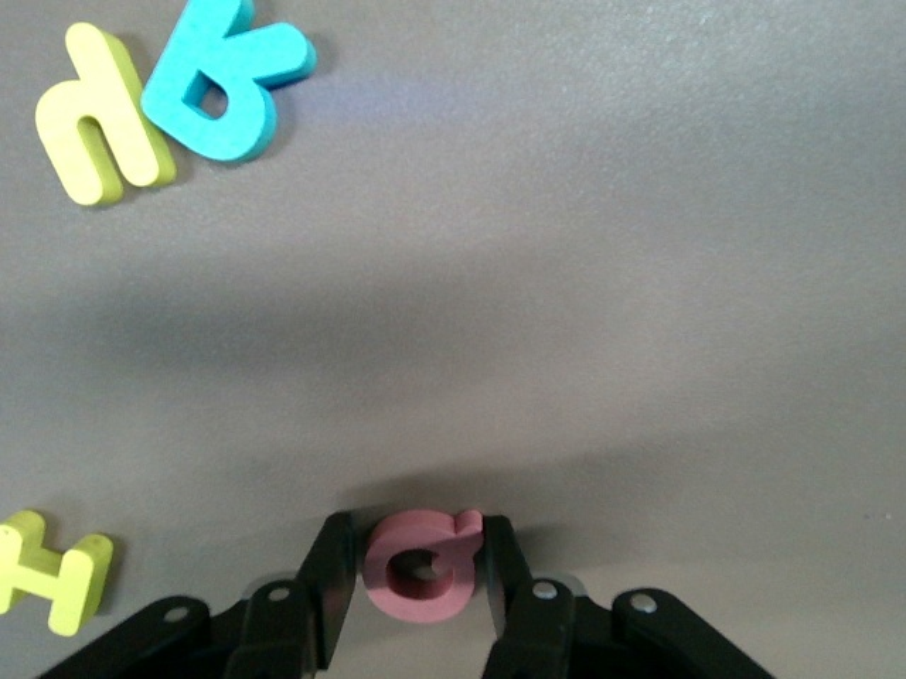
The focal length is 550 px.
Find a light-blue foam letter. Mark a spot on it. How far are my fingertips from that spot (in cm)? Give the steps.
Where the fingertips would meet: at (420, 541), depth ≈ 16.4 cm
Light-blue foam letter: at (213, 48), depth ≈ 11.5 cm
Ahead = object depth - fingertip depth = 11.5 - 16.4 = -4.9 cm
Right of the fingertips ≈ -4.1 cm
Down from the fingertips ≈ -12.2 cm
Total distance = sqrt(ahead^2 + right^2 + down^2) = sqrt((-4.9)^2 + (-4.1)^2 + (-12.2)^2) = 13.8 cm
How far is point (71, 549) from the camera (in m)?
0.15
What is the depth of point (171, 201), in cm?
13.2
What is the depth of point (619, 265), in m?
0.13
